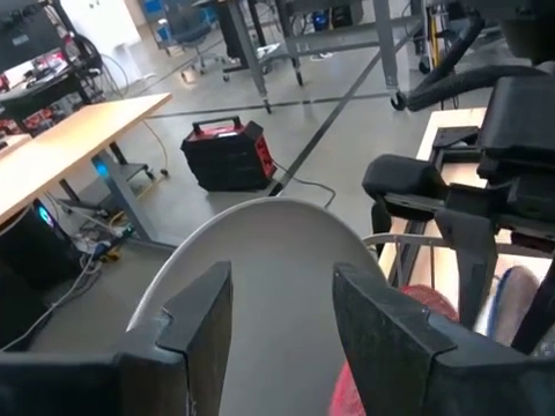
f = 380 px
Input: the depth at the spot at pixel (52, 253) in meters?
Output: The spot at pixel (52, 253) lies at roughly 2.00 m from the camera.
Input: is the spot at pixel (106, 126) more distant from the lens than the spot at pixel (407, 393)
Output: yes
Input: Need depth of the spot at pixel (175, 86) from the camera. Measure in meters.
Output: The spot at pixel (175, 86) sits 4.67 m from the camera.
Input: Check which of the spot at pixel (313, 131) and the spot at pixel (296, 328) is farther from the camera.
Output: Of the spot at pixel (313, 131) and the spot at pixel (296, 328), the one farther from the camera is the spot at pixel (313, 131).
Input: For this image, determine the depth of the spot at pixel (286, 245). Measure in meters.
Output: In this image, the depth of the spot at pixel (286, 245) is roughly 0.24 m.
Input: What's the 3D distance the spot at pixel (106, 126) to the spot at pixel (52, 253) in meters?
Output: The 3D distance between the spot at pixel (106, 126) and the spot at pixel (52, 253) comes to 0.89 m.
